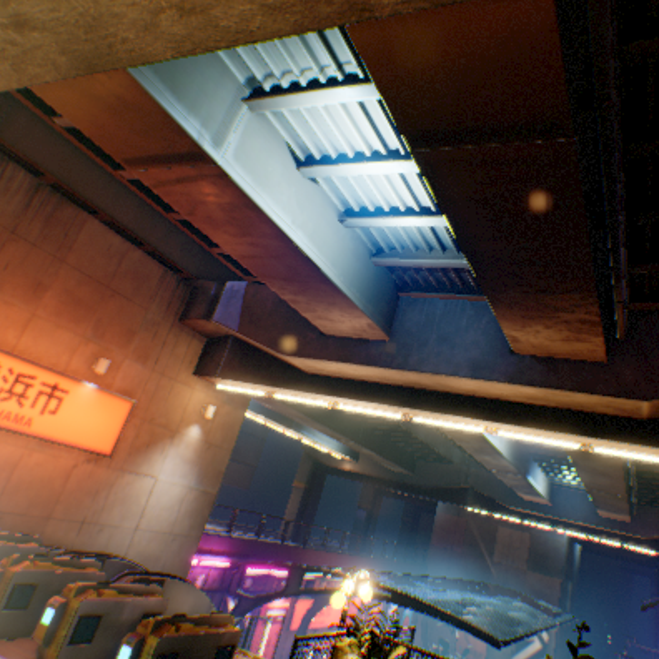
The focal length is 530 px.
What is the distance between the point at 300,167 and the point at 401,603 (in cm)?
1978

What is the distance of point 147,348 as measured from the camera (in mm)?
17389

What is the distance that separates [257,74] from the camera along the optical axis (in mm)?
8479

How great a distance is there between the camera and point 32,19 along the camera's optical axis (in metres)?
5.46

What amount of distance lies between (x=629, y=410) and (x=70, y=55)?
39.4 feet

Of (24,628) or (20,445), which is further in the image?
(20,445)

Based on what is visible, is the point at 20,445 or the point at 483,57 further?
the point at 20,445

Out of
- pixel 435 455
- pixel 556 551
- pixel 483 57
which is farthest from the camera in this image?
pixel 556 551

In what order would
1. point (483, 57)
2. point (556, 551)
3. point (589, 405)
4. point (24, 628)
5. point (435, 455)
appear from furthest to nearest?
point (556, 551), point (435, 455), point (589, 405), point (24, 628), point (483, 57)

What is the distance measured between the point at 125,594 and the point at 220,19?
30.6 feet

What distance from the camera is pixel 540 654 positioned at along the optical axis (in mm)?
44124

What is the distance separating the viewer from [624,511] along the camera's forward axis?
109 feet

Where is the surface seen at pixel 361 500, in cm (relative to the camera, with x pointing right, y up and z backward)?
(408, -1899, -6218)

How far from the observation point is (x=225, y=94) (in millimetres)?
8519

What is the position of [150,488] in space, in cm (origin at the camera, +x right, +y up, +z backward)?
(-547, -488, -1814)

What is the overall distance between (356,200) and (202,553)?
68.7ft

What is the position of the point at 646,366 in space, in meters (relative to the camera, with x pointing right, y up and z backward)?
(6.83, -0.80, -10.79)

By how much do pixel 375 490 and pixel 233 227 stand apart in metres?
56.1

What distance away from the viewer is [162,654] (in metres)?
8.51

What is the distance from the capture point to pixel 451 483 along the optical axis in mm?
43599

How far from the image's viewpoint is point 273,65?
27.0 ft

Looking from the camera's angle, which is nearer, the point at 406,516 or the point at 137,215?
the point at 137,215

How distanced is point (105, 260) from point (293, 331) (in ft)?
18.5
